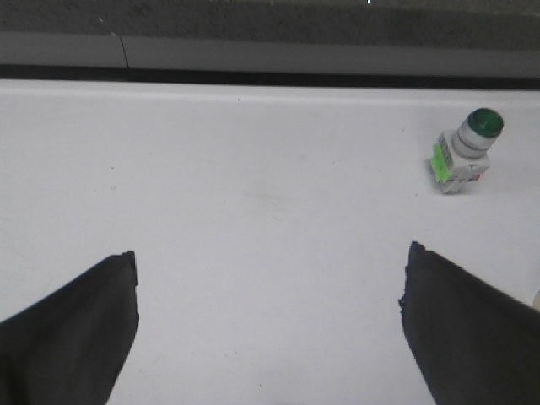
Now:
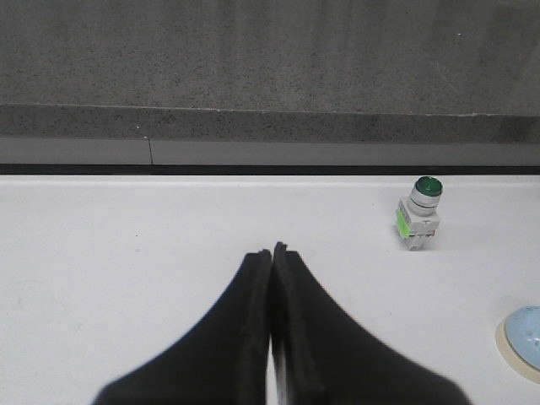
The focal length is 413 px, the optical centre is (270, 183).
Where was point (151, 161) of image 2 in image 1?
[126, 64]
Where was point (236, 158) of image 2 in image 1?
[235, 62]
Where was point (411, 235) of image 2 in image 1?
[449, 180]
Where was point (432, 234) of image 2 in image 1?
[476, 178]
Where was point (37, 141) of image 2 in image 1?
out of view
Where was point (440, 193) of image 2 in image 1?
[498, 134]
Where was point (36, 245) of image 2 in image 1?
out of view
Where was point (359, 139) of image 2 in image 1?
[397, 44]
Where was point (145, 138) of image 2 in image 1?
[113, 35]
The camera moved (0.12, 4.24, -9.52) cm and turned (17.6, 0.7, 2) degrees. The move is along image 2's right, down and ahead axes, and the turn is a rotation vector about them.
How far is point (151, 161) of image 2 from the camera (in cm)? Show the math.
Match in image 1: (126, 64)
Lens distortion: small
Corrected for the turn = (126, 64) rotated by (-17.6, -0.7, -2) degrees = (124, 199)
Parallax in y = 199 - 161 = 38 px
Pixels from centre = 199 - 183 = 16 px
Depth = (focal length * move down - pixels from centre * move ahead) / parallax = (413 * 4.24 - 16 * (-9.52)) / 38 = (1751.12 - (-152.32)) / 38 = 1903.44 / 38 = 50.1 cm
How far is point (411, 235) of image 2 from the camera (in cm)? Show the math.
Match in image 1: (449, 180)
Lens distortion: small
Corrected for the turn = (449, 180) rotated by (-17.6, -0.7, -2) degrees = (453, 304)
Parallax in y = 304 - 235 = 69 px
Pixels from centre = 304 - 183 = 121 px
Depth = (focal length * move down - pixels from centre * move ahead) / parallax = (413 * 4.24 - 121 * (-9.52)) / 69 = (1751.12 - (-1151.92)) / 69 = 2903.04 / 69 = 42.1 cm
